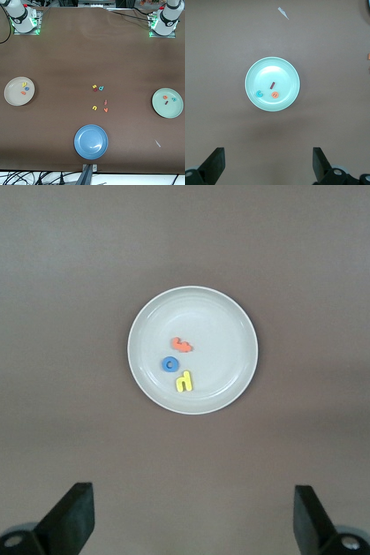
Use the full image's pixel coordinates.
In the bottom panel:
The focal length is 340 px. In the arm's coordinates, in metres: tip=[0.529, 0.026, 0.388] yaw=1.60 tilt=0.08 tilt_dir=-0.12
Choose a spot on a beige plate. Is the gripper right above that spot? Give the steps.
Beige plate: pixel (219, 323)
Where the gripper would land: (212, 359)
Offset right in the picture ≈ 0.011 m
Offset up in the picture ≈ 0.056 m
Picture right, in the arm's axes = (cos(yaw), sin(yaw)) = (cos(1.60), sin(1.60)) = (-0.029, 1.000)
Picture up, in the arm's axes = (-sin(yaw), cos(yaw)) = (-1.000, -0.029)
Move = offset right × picture right + offset up × picture up = 0.011 × (-0.029, 1.000) + 0.056 × (-1.000, -0.029) = (-0.056, 0.009) m
Target = tip + move = (0.529, 0.026) + (-0.056, 0.009) = (0.473, 0.035) m
Length of the move = √((-0.056)² + 0.009²) = 0.057 m
Lined up (within 0.02 m)? 0.057 ≥ 0.02, so no
